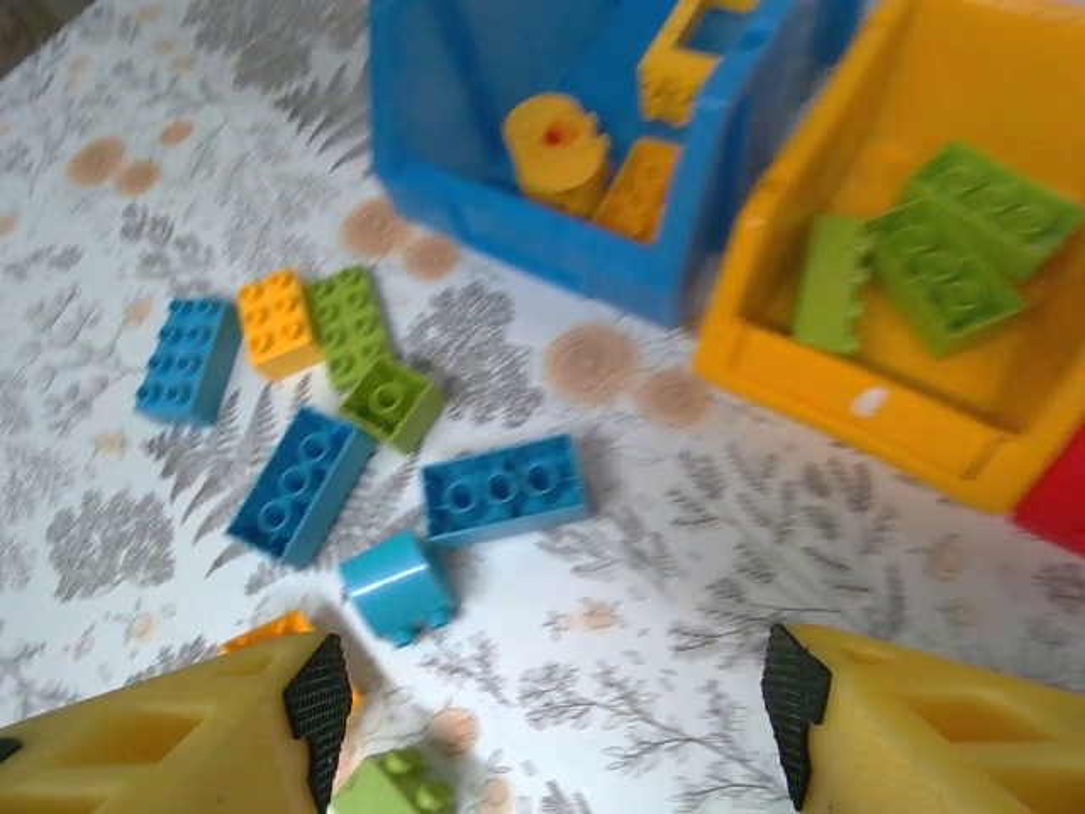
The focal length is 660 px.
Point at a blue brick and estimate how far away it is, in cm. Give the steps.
Position in the image: (292, 507)
Edges: (265, 553), (341, 421)
Apparent span = √((341 − 265)² + (553 − 421)²) = 152 px
Actual span ≈ 6.3 cm
Distance = focal length × actual span / apparent span = 660 × 6.3 / 152 = 27.4 cm
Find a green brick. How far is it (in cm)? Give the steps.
Position in the image: (838, 250)
Edges: (802, 280), (861, 288)
Apparent span = √((861 − 802)² + (288 − 280)²) = 60 px
Actual span ≈ 2.3 cm
Distance = focal length × actual span / apparent span = 660 × 2.3 / 60 = 25.3 cm
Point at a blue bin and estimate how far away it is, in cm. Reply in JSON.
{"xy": [458, 63], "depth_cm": 30.0}
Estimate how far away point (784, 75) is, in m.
0.261
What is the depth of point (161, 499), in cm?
31.2
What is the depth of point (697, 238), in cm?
25.1
